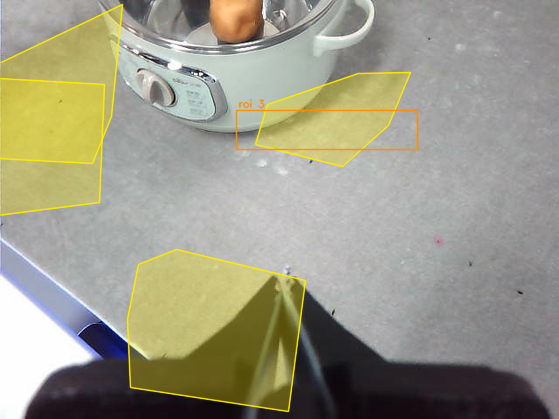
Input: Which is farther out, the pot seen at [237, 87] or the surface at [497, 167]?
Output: My answer is the surface at [497, 167].
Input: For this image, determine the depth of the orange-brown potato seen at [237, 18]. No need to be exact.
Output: Close to 392 mm.
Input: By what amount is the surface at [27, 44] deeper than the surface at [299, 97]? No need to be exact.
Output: It's 77 mm deeper.
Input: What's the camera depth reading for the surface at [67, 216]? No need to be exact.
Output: Somewhere near 407 mm.
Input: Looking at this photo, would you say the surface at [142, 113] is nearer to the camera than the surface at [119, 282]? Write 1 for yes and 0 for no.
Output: 0
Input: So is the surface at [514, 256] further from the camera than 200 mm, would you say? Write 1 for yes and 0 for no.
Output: 1
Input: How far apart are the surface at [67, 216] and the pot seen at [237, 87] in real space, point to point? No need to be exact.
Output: It's about 220 mm.
